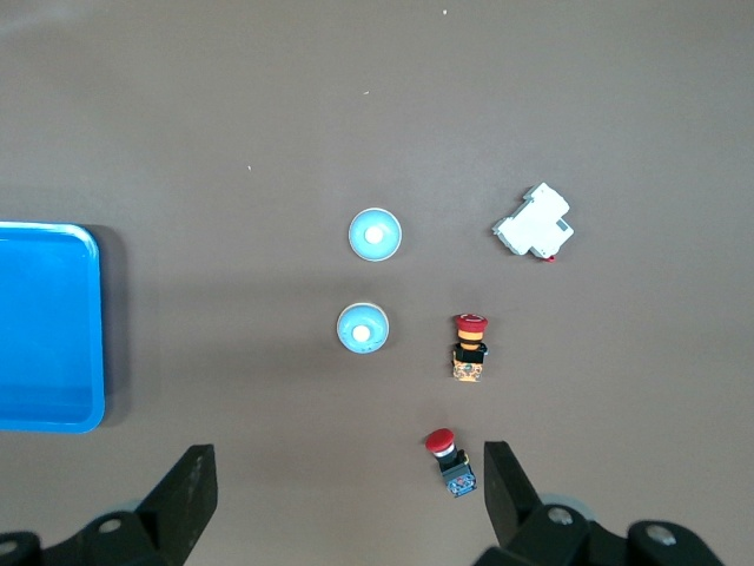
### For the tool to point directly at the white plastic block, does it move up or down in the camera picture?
Up.

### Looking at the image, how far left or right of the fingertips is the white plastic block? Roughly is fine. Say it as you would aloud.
Right: one hundred ninety-four millimetres.

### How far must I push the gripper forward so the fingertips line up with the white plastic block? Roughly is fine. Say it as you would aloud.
Three hundred sixty-four millimetres.

